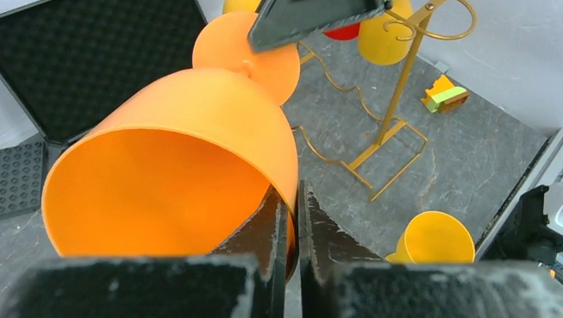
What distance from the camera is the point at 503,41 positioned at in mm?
700

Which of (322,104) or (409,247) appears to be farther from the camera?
(322,104)

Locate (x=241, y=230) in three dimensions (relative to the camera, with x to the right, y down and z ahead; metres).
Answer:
(-0.010, 0.018, 0.096)

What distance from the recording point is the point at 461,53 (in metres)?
0.786

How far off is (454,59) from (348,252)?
33.63 inches

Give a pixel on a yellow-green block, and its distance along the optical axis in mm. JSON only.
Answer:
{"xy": [444, 94], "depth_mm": 724}

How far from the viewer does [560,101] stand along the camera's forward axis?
69.1cm

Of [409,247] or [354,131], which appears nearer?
[409,247]

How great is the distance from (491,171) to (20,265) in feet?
2.629

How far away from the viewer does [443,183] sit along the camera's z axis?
0.659 meters

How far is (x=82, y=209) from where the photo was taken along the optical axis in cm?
15.1

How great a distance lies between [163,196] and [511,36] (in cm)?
75.1

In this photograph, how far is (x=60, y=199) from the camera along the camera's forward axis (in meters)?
0.141

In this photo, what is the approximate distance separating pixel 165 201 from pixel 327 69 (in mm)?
666

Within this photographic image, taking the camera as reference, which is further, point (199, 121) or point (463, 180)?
point (463, 180)

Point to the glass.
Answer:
[181, 151]

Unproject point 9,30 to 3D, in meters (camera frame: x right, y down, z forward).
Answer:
(-0.404, -0.192, 0.566)

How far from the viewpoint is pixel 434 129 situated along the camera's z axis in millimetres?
720

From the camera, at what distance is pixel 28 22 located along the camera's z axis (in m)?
0.574
